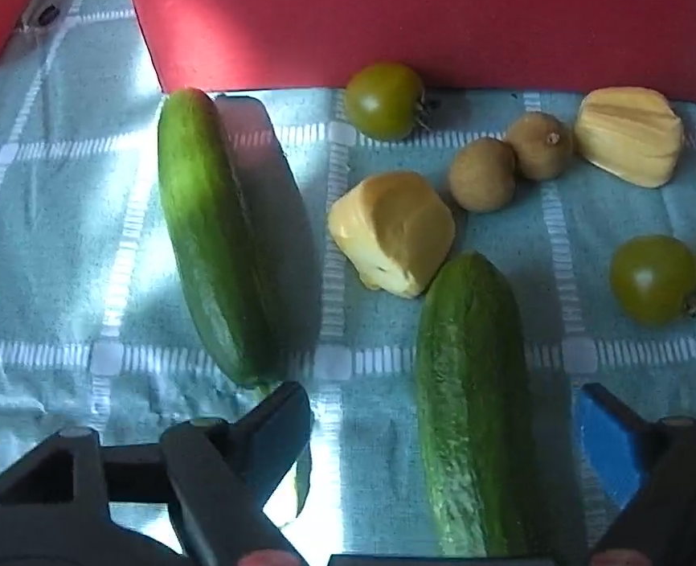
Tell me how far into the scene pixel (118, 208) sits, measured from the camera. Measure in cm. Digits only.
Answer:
24.9
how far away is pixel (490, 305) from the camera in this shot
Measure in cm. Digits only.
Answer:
18.8
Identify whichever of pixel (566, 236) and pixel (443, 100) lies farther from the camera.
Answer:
pixel (443, 100)
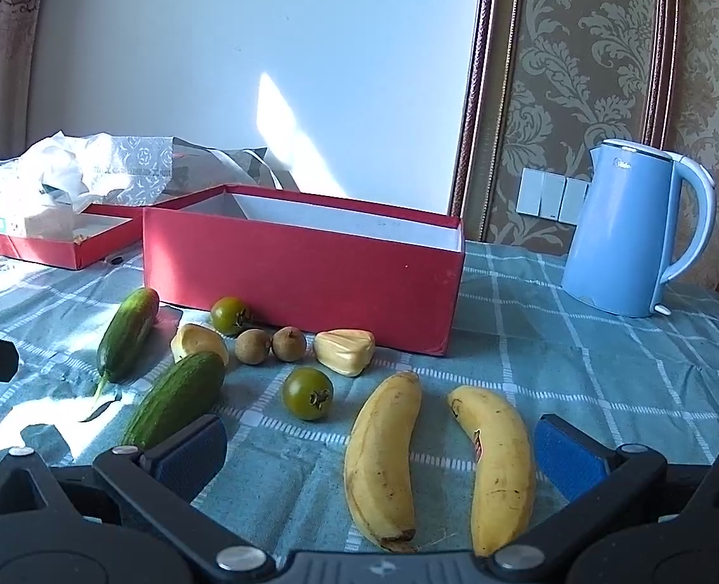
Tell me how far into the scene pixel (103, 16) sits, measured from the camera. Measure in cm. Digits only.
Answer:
99.2
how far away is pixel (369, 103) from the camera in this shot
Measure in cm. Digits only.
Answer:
95.4
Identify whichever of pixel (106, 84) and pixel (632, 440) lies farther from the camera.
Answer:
pixel (106, 84)
